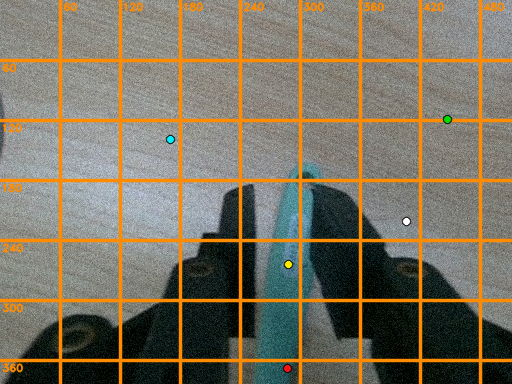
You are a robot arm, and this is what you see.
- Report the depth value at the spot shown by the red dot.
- About 0.123 meters.
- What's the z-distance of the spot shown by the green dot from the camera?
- Its depth is about 0.155 meters.
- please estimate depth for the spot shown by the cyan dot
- Close to 0.154 meters.
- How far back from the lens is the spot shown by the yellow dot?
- Roughly 0.130 meters.
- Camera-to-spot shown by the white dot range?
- It's roughly 0.142 meters from the lens.
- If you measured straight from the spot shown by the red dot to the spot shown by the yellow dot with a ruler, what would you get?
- 0.036 meters or so.
